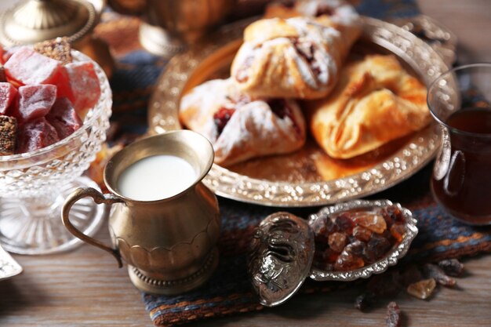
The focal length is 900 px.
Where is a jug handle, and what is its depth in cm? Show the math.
Position in the image: (97, 201)
Endpoints: (76, 189), (119, 267)
Size in pixels = sqrt((119 - 76)**2 + (267 - 189)**2) = 89 px
Physical size ~ 6.3 cm
Depth = focal length * physical size / size in pixels = 900 * 6.3 / 89 = 63.7 cm
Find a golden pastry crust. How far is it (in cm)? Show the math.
Position in the image: (289, 58)
Endpoints: (233, 64), (347, 52)
Size in pixels = sqrt((347 - 233)**2 + (64 - 52)**2) = 115 px
Physical size ~ 10.0 cm
Depth = focal length * physical size / size in pixels = 900 * 10.0 / 115 = 78.3 cm
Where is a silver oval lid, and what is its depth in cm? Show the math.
Position in the image: (280, 257)
Endpoints: (270, 306), (289, 213)
Size in pixels = sqrt((289 - 270)**2 + (306 - 213)**2) = 95 px
Physical size ~ 7.0 cm
Depth = focal length * physical size / size in pixels = 900 * 7.0 / 95 = 66.3 cm
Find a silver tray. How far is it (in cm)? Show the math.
Position in the image: (294, 187)
Endpoints: (148, 111), (438, 132)
Size in pixels = sqrt((438 - 148)**2 + (132 - 111)**2) = 291 px
Physical size ~ 25.2 cm
Depth = focal length * physical size / size in pixels = 900 * 25.2 / 291 = 77.9 cm
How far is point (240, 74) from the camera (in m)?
0.783
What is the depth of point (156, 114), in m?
0.821
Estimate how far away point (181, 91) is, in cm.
84.4
